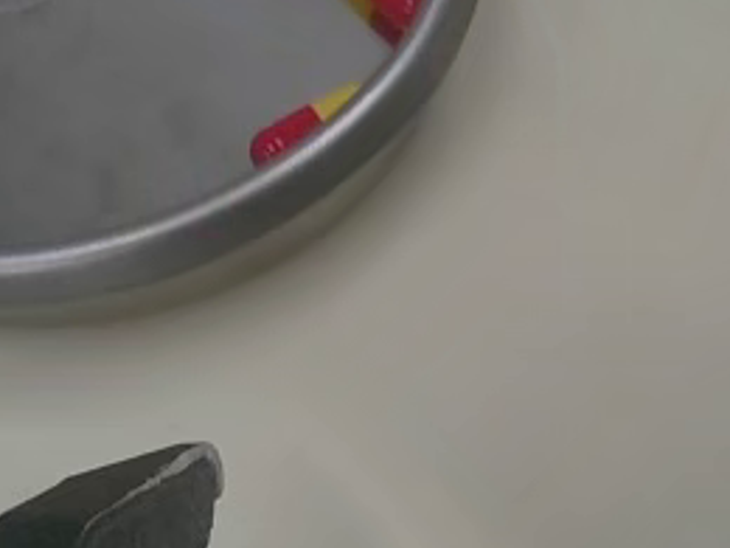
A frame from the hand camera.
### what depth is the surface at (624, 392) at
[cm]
Approx. 14.7 cm

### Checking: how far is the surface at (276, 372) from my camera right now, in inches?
Approx. 6.0 in

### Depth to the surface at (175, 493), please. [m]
Approx. 0.093 m

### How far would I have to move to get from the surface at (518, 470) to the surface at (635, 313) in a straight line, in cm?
Approx. 2.9 cm

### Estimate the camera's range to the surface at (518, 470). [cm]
Approx. 14.3 cm

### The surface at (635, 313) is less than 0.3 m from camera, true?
Yes

